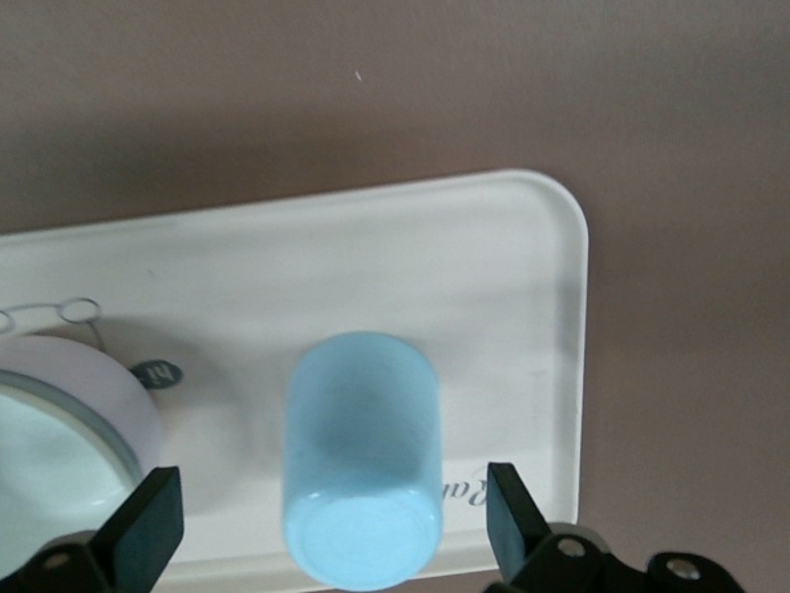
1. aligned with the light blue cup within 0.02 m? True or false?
true
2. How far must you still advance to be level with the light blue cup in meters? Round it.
0.02 m
